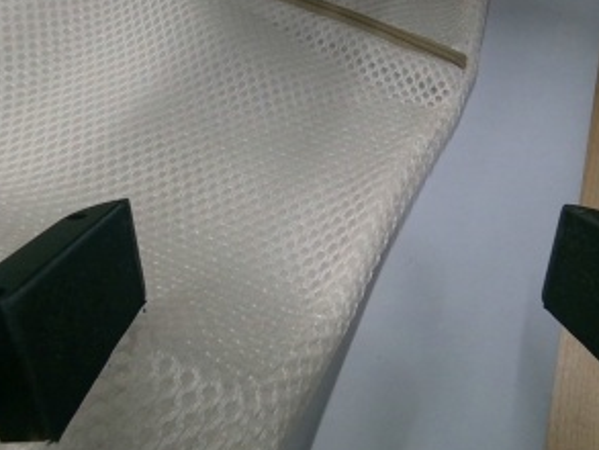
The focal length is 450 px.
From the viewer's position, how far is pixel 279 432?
3.86 inches

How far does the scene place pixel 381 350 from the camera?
0.411 ft

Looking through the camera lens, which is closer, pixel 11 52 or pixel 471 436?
pixel 471 436

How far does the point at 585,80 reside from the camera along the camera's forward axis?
18.3 centimetres

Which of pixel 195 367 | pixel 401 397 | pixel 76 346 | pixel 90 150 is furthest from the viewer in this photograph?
pixel 90 150

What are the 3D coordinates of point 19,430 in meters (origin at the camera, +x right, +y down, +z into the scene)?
(-0.040, 0.030, 0.065)

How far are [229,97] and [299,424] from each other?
112 mm

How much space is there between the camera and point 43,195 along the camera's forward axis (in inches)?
5.48

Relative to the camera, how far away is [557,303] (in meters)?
0.088

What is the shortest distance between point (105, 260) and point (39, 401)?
25mm

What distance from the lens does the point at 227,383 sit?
97 mm

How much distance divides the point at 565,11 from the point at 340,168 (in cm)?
15.0

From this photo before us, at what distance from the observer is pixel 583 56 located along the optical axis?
19.0cm

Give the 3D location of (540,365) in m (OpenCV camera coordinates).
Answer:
(0.070, 0.041, 0.125)

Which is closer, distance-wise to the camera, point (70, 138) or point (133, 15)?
point (70, 138)

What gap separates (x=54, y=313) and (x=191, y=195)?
78mm

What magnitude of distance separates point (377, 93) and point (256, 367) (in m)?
0.113

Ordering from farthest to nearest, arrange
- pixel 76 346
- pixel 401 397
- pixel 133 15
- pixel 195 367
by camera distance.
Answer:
pixel 133 15 → pixel 401 397 → pixel 195 367 → pixel 76 346

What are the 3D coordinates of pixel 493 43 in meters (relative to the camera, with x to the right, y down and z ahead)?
(0.085, -0.079, 0.192)

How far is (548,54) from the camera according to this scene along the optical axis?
19.0 cm

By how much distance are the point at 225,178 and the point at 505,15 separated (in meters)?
0.155

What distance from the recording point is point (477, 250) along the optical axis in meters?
0.142

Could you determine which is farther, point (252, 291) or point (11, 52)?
point (11, 52)
